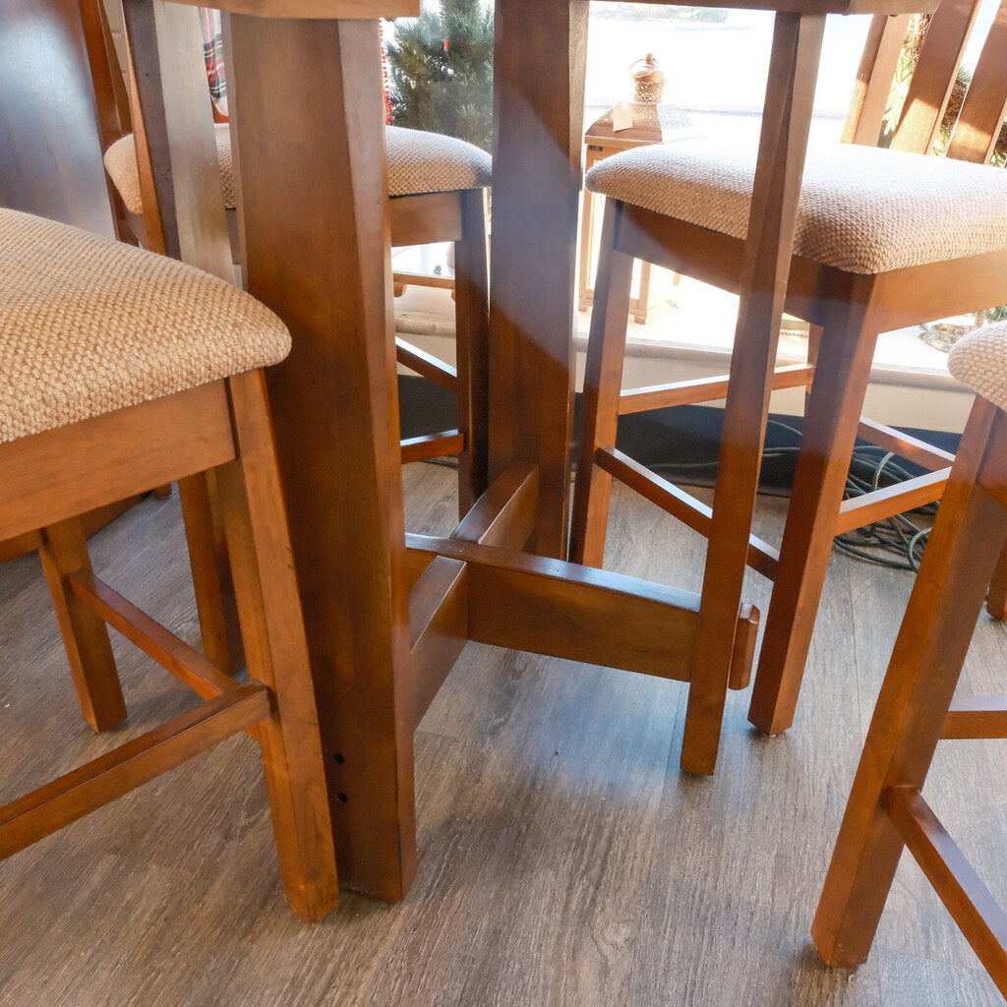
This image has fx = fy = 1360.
Determine the physical width of the chair back slat at pixel (874, 79). (Unit: cm) Round it. Tell me briefly.
=> Something like 5 centimeters.
I need to know which is nearer the camera, the chair back slat at pixel (874, 79) or the wooden chair leg at pixel (278, 655). Tell me briefly.
=> Going with the wooden chair leg.
From end to end, how long is the vertical wooden post at pixel (332, 407)? (Unit: cm) Round it. Tell me briefly.
=> About 82 centimeters.
I'd like the real length of the tan upholstered seat cushion at pixel (404, 165), please. (Unit: cm) Round it. Tell me briefly.
=> About 46 centimeters.
